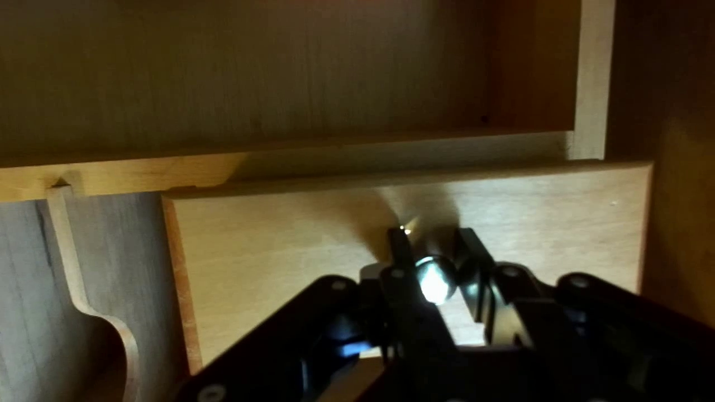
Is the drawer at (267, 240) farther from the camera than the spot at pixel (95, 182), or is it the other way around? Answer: the spot at pixel (95, 182)
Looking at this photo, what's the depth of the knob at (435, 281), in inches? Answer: ~6.5 inches
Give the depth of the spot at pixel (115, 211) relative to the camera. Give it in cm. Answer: ~25.8 centimeters
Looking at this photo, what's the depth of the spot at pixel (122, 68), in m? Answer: ~0.344 meters
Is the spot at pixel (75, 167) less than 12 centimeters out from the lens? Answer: no
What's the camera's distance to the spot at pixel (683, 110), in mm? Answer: ~269 millimeters
